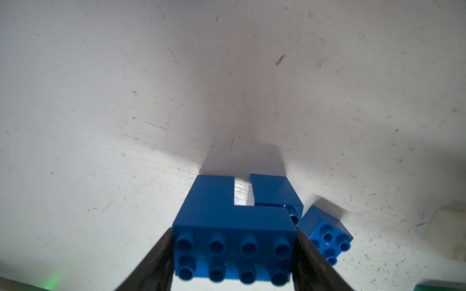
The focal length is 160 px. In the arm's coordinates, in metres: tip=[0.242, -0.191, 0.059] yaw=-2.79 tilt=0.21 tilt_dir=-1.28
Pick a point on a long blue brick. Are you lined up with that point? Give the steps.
Long blue brick: pixel (227, 216)
Where the gripper would land: (232, 234)
Gap right in the image ≈ -0.003 m
Gap up in the image ≈ 0.015 m
Image right, in the arm's axes = (cos(yaw), sin(yaw)) = (cos(-2.79), sin(-2.79)) = (-0.939, -0.344)
Image up, in the arm's axes = (-sin(yaw), cos(yaw)) = (0.344, -0.939)
Move = gap right × image right + gap up × image up = -0.003 × (-0.939, -0.344) + 0.015 × (0.344, -0.939) = (0.008, -0.013) m
New position = tip + move = (0.242, -0.191) + (0.008, -0.013) = (0.250, -0.204) m
Length of the move = √(0.008² + (-0.013)²) = 0.015 m
Lined up (within 0.02 m)? 0.015 < 0.02, so yes
